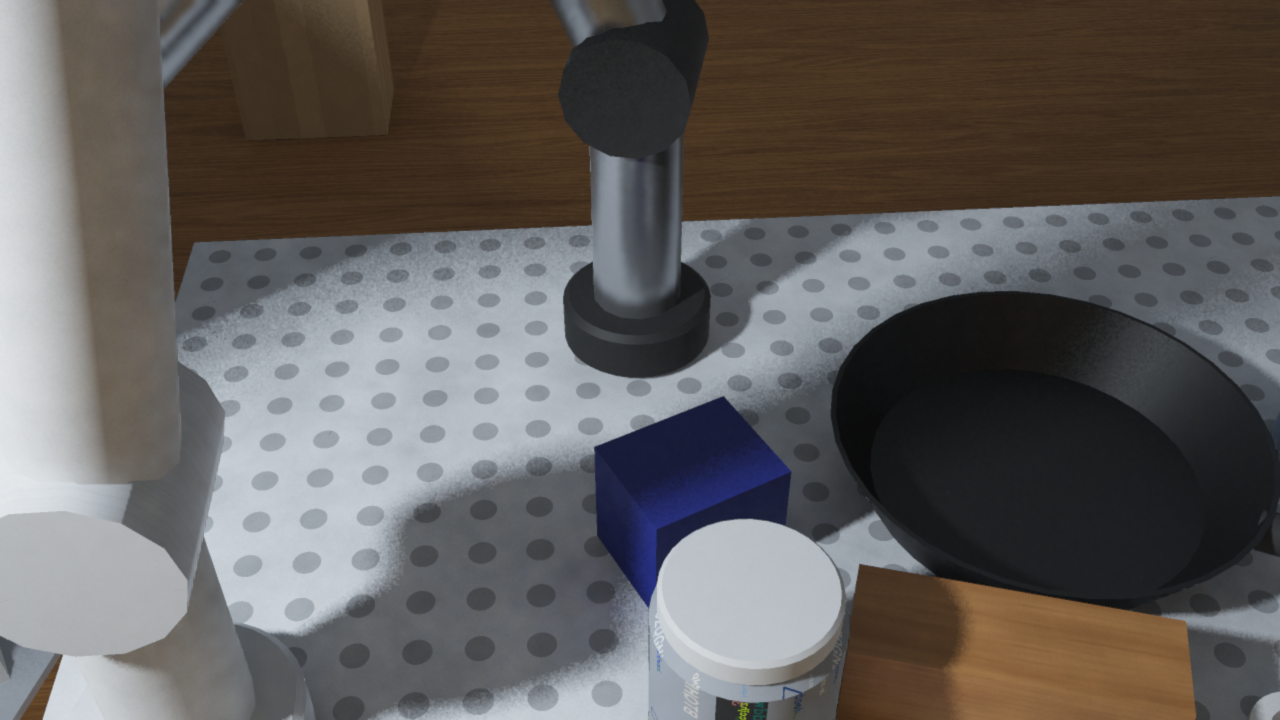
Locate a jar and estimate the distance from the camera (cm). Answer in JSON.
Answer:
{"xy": [747, 627], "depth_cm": 52.5}

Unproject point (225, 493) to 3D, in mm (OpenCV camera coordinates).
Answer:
(-236, 76, 734)

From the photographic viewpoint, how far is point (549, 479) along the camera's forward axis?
0.74m

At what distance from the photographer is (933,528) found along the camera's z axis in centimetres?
70.8

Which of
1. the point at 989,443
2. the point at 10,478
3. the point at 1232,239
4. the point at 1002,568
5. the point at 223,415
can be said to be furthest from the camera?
the point at 1232,239

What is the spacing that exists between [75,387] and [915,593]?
1.256ft

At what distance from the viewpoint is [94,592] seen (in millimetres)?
461

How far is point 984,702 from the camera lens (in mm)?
588

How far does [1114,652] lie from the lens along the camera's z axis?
1.923 ft

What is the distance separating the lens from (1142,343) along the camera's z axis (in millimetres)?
777

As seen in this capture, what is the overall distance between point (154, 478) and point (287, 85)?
2053mm

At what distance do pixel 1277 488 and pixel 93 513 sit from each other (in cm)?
57.1

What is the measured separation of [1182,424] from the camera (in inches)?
29.75

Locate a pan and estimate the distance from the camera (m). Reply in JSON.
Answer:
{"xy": [1055, 449], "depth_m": 0.754}

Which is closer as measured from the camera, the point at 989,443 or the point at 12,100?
the point at 12,100

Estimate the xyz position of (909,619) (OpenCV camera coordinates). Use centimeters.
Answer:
(12.5, 12.1, 60.0)

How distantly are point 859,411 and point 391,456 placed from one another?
0.902ft

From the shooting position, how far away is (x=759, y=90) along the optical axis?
8.530ft

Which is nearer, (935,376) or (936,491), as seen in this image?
(936,491)
